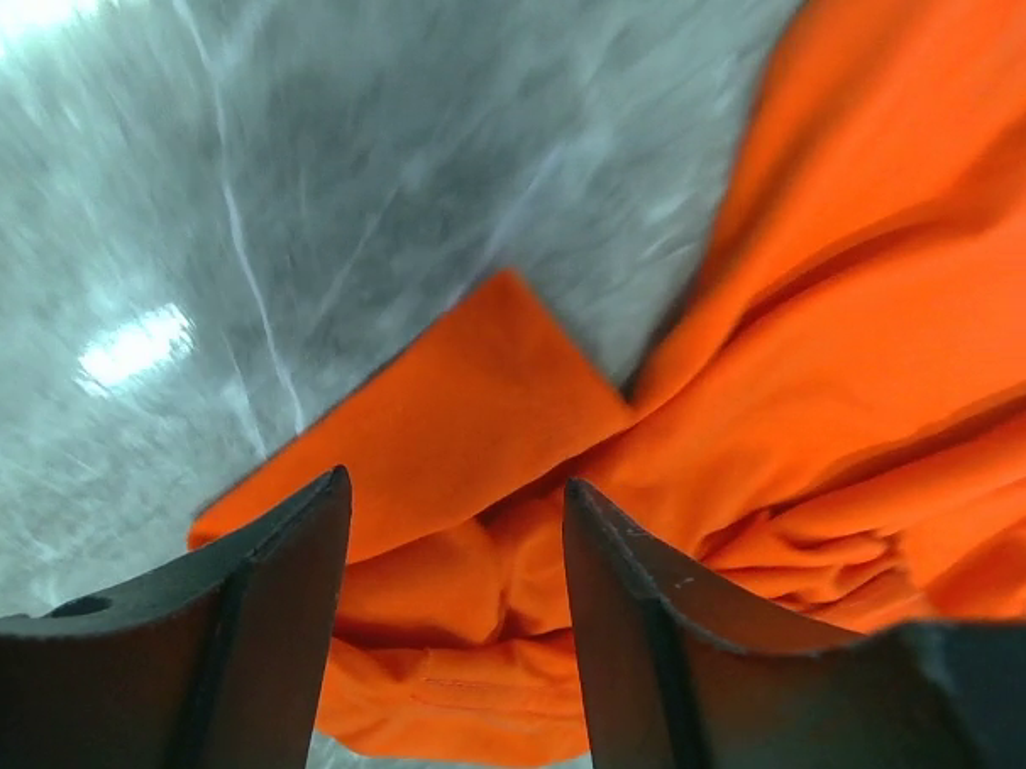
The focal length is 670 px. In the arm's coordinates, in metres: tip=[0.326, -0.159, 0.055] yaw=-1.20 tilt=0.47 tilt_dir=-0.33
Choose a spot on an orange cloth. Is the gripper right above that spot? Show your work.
Orange cloth: pixel (820, 436)
Going straight down, the gripper lands at: (417, 406)
Error right in the image ≈ 0.150 m
Error up in the image ≈ -0.040 m
Image right, in the arm's axes = (cos(yaw), sin(yaw)) = (cos(-1.20), sin(-1.20)) = (0.362, -0.932)
Image up, in the arm's axes = (-sin(yaw), cos(yaw)) = (0.932, 0.362)
Move = error right × image right + error up × image up = 0.150 × (0.362, -0.932) + (-0.040) × (0.932, 0.362) = (0.017, -0.154) m
New position = tip + move = (0.326, -0.159) + (0.017, -0.154) = (0.343, -0.313) m
Length of the move = √(0.017² + (-0.154)²) = 0.155 m
Lined up (within 0.02 m)? 0.155 ≥ 0.02, so no
